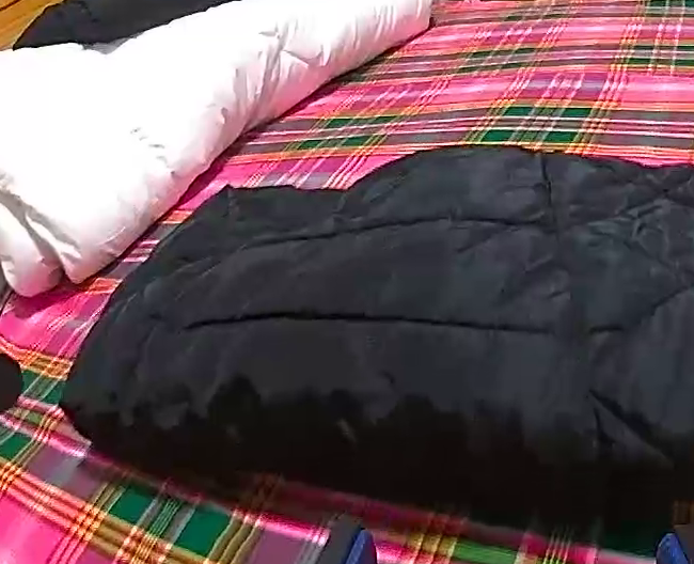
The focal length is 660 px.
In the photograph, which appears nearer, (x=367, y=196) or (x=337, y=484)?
(x=337, y=484)

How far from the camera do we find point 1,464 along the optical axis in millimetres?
551

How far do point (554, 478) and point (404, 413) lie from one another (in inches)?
3.33

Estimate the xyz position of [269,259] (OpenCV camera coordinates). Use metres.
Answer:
(-0.054, -0.016, 0.449)

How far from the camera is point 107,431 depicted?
45.8cm

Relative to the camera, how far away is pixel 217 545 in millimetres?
405

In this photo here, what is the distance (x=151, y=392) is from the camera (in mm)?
428

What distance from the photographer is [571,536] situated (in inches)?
12.75

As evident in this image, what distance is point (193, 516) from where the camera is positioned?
43.2 cm

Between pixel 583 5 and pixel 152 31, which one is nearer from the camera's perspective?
pixel 152 31

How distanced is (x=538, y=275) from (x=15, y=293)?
29.82 inches

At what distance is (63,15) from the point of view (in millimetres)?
915

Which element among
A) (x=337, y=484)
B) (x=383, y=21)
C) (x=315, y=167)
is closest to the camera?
(x=337, y=484)

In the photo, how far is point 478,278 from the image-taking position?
35.6cm

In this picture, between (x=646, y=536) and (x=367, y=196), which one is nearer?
(x=646, y=536)

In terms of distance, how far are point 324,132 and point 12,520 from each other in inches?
25.96

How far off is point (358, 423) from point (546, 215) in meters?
0.169

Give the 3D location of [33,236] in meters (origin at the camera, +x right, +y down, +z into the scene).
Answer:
(-0.397, -0.067, 0.756)

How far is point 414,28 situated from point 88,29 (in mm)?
612

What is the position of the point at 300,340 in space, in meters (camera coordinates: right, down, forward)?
(-0.027, 0.033, 0.382)

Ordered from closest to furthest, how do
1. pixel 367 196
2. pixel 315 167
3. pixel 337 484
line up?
pixel 337 484
pixel 367 196
pixel 315 167

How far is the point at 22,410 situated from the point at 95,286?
20.9 centimetres

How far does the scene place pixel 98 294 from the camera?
765 mm
